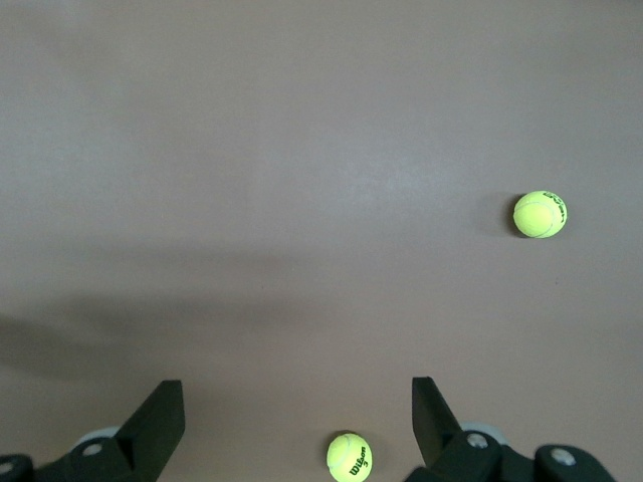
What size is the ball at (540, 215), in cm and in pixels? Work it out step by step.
Physical size ≈ 6.4 cm
Opposite edges: (540, 191), (540, 237)
Apparent size = 237 - 191 = 46 px
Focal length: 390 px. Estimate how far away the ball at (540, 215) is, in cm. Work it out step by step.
Distance from the camera = focal length · physical size / apparent size = 390 · 6.4 / 46 = 54.3 cm
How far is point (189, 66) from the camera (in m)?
0.549
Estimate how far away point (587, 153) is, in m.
0.561
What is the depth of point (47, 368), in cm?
59.6
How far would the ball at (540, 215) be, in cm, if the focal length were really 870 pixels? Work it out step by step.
Distance from the camera = focal length · physical size / apparent size = 870 · 6.4 / 46 = 121.0 cm
